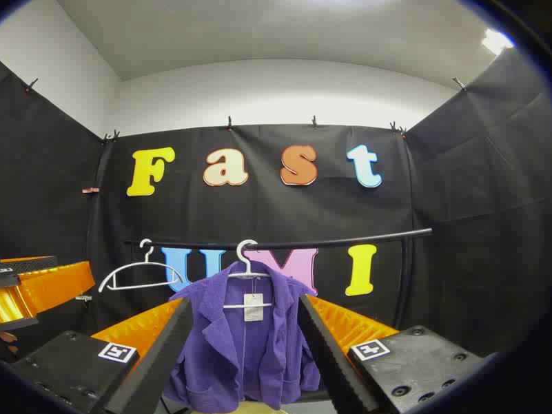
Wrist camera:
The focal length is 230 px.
Looking at this photo, what's the depth of the paper tag seen at x=253, y=306? Roughly is fine. -> 19 inches
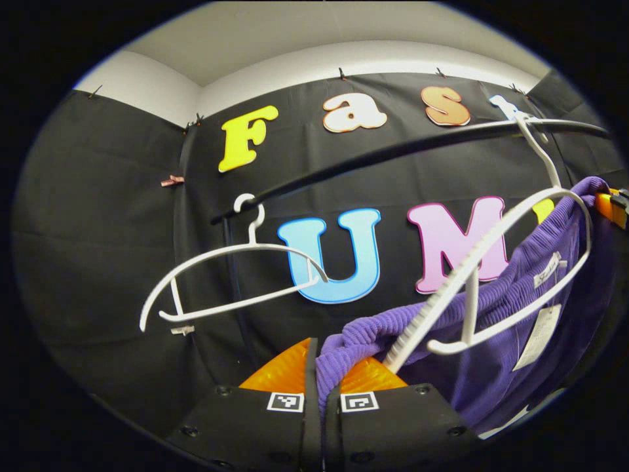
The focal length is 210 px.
Looking at this photo, what's the depth of the black rail seen at x=402, y=149? Roughly is fine. -> 7 inches
